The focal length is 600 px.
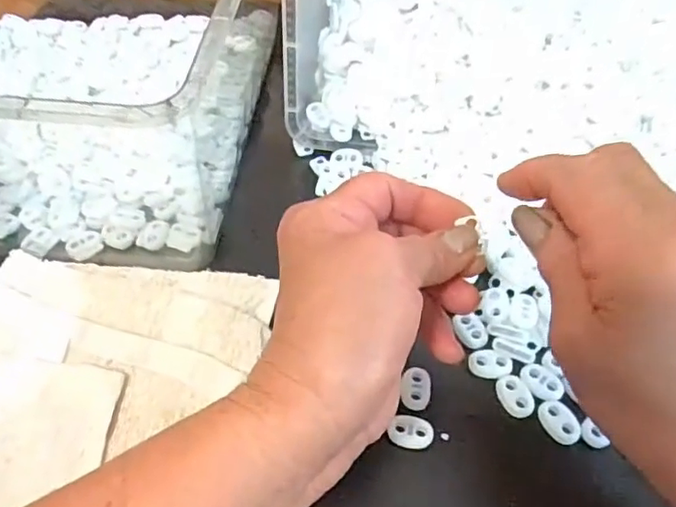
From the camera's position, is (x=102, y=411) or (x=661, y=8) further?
(x=661, y=8)

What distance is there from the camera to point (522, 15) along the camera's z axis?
0.404 metres

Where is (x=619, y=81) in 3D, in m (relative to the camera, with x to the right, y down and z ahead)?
(0.180, -0.110, 0.393)

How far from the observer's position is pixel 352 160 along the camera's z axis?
41.4 centimetres

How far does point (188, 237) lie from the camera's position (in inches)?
14.87

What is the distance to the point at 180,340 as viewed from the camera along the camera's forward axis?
32.1cm

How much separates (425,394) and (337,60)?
0.238 metres

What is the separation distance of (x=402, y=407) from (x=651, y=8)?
1.021ft

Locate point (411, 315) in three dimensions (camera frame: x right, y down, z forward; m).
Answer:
(0.027, 0.023, 0.222)

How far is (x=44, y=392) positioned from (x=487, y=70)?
327 millimetres

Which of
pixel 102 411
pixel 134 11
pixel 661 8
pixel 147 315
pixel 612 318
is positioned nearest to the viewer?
pixel 612 318

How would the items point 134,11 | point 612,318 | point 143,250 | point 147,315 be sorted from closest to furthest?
point 612,318
point 147,315
point 143,250
point 134,11

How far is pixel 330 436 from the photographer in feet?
0.675

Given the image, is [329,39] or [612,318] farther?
[329,39]

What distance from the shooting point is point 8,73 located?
46.5cm

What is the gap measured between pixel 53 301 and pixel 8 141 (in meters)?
0.156

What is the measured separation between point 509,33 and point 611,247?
24.5 cm

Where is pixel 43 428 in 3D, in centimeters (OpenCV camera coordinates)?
(-14.3, 8.5, 28.4)

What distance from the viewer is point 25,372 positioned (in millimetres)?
303

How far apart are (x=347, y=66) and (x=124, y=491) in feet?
1.032

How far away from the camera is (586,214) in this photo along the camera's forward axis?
21.4 centimetres

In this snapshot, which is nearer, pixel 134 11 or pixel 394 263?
pixel 394 263

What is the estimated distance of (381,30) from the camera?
41.5 cm
